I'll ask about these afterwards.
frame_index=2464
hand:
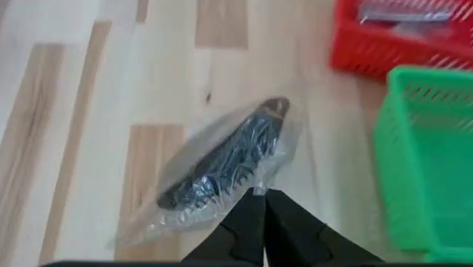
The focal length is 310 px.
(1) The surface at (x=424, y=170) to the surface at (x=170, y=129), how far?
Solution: A straight line from the surface at (x=424, y=170) to the surface at (x=170, y=129) would be 18.9 cm long.
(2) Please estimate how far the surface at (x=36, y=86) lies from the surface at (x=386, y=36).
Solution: Measured point to point, the surface at (x=36, y=86) and the surface at (x=386, y=36) are 25.5 cm apart.
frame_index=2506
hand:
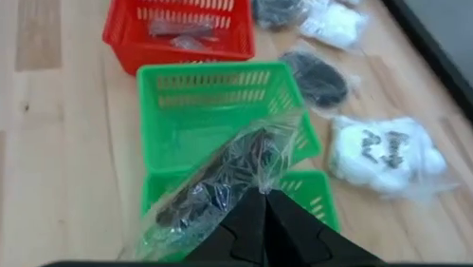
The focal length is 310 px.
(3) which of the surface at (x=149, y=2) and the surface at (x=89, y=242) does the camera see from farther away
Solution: Seen from the camera, of the surface at (x=149, y=2) and the surface at (x=89, y=242) the further one is the surface at (x=149, y=2).
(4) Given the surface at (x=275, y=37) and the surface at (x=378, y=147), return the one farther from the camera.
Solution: Comparing the surface at (x=378, y=147) and the surface at (x=275, y=37), the more distant object is the surface at (x=275, y=37).
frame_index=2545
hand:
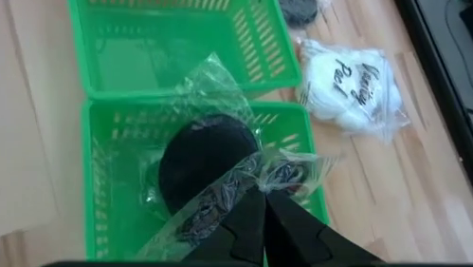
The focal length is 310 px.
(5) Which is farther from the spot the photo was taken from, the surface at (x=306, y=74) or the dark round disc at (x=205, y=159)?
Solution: In this photo, of the surface at (x=306, y=74) and the dark round disc at (x=205, y=159), the more distant one is the surface at (x=306, y=74).
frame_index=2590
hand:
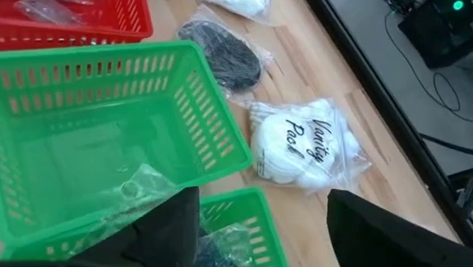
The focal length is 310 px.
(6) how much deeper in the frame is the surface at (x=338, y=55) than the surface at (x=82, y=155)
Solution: Along the optical axis, the surface at (x=338, y=55) is offset behind the surface at (x=82, y=155) by 21.0 cm.
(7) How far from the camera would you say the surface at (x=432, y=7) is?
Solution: Relative to the camera, the surface at (x=432, y=7) sits at a depth of 241.6 cm.
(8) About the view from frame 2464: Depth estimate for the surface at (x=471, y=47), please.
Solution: The distance between the camera and the surface at (x=471, y=47) comes out to 27.9 cm.
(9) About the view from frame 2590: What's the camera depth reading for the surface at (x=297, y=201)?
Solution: The camera is separated from the surface at (x=297, y=201) by 29.8 cm.
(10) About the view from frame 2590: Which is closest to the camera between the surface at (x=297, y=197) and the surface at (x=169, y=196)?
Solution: Of the two, the surface at (x=297, y=197) and the surface at (x=169, y=196), the one nearest the camera is the surface at (x=169, y=196).
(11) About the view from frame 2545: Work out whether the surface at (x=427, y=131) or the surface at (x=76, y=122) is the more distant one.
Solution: Of the surface at (x=427, y=131) and the surface at (x=76, y=122), the more distant from the viewpoint is the surface at (x=427, y=131).
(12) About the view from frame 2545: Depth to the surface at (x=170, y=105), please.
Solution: The distance from the camera to the surface at (x=170, y=105) is 18.6 cm.
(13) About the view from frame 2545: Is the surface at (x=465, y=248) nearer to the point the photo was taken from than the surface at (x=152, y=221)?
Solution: no
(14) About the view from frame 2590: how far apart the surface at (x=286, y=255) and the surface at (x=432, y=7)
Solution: distance from the surface at (x=286, y=255) to the surface at (x=432, y=7) is roughly 282.3 cm
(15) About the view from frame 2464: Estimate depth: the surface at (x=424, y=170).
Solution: By my estimate, the surface at (x=424, y=170) is 22.4 cm from the camera.
